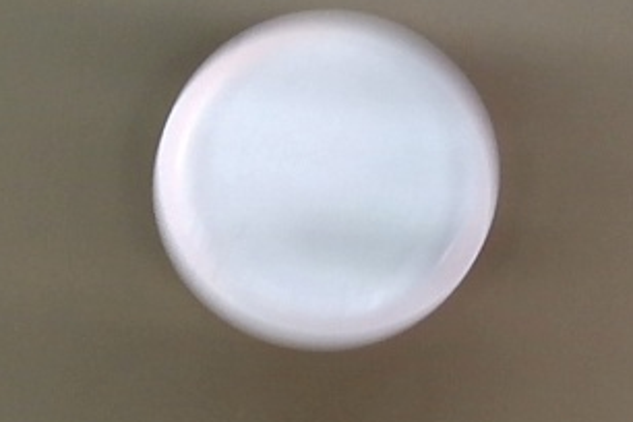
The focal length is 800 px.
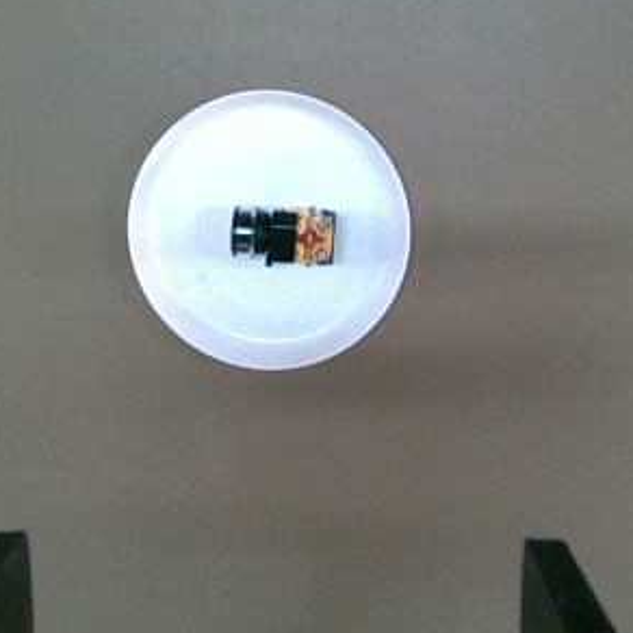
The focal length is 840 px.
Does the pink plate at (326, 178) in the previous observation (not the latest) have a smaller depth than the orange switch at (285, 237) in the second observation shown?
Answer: Yes
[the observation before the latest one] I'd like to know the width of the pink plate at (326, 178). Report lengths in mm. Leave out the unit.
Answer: 188
